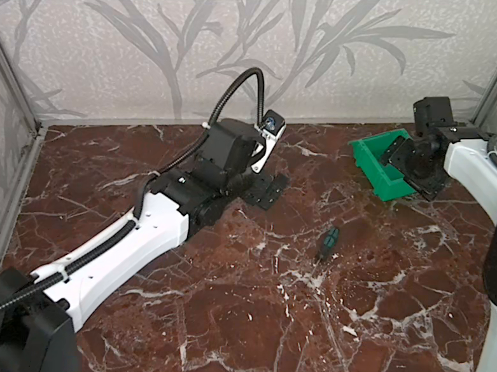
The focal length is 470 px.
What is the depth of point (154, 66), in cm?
114.5
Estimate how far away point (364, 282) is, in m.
0.95
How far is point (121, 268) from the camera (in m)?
0.51
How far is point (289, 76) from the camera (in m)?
1.18
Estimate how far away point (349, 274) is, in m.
0.96
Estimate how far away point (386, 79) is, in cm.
118.9
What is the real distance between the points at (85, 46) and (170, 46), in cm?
19.9
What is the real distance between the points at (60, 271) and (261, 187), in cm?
35.8
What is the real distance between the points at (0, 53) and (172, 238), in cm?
76.0
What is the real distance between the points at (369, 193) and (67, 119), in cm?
81.3
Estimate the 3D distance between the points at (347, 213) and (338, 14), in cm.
44.8
